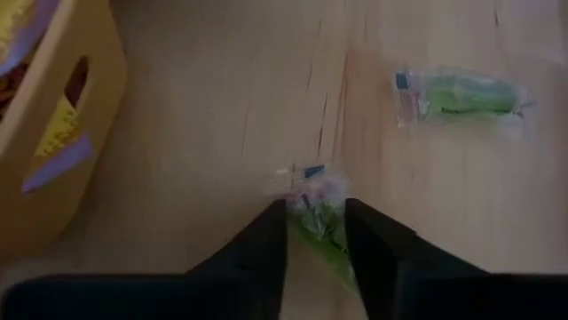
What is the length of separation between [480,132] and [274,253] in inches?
5.02

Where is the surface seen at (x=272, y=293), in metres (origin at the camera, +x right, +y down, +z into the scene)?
(-0.004, 0.033, 0.073)

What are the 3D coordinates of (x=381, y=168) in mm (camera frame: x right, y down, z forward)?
(42, 3, 128)

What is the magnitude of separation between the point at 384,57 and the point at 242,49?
0.222 ft

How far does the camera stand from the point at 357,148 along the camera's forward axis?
0.416 feet

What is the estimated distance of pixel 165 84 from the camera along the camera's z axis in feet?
0.37

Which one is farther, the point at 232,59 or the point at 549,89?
the point at 549,89

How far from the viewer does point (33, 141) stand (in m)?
0.06

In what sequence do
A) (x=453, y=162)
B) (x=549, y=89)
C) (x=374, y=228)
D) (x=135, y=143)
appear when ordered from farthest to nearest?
1. (x=549, y=89)
2. (x=453, y=162)
3. (x=135, y=143)
4. (x=374, y=228)

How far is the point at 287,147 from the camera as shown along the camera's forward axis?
120 mm

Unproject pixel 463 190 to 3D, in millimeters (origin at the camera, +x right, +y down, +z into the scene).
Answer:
(84, 13, 135)

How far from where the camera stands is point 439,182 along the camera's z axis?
133mm

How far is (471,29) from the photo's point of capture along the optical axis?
0.15 metres

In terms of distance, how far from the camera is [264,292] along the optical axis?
0.06 meters

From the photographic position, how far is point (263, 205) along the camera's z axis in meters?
0.11

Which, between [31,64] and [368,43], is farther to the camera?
[368,43]

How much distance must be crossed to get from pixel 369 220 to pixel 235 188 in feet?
0.17

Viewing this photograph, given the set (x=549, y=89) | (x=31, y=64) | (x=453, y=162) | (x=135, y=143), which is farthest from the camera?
(x=549, y=89)

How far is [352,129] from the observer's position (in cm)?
12.8

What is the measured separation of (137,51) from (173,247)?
77 mm

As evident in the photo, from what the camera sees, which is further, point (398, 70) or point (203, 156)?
point (398, 70)

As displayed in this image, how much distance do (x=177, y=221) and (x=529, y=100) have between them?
0.613 ft

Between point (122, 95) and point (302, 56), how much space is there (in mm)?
74
